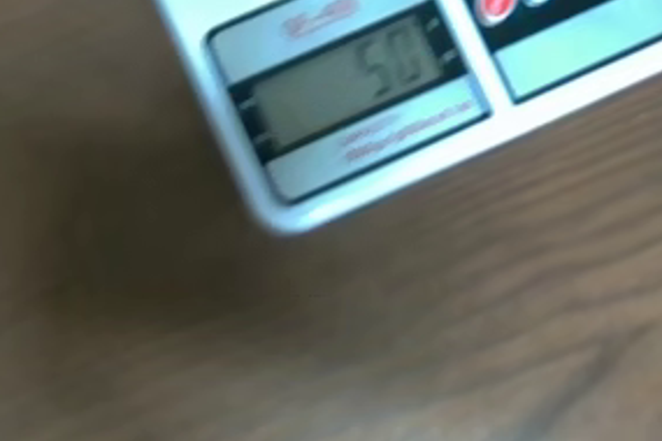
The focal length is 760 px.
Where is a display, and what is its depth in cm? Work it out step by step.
Position in the image: (368, 73)
Edge pixels: (262, 117), (429, 45)
Apparent span = √((429 - 262)² + (117 - 45)²) = 182 px
Real span ≈ 5.2 cm
Depth = focal length · real span / apparent span = 760 · 5.2 / 182 = 21.7 cm
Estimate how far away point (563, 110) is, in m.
0.216
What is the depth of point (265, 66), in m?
0.214
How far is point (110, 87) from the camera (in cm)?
23.4
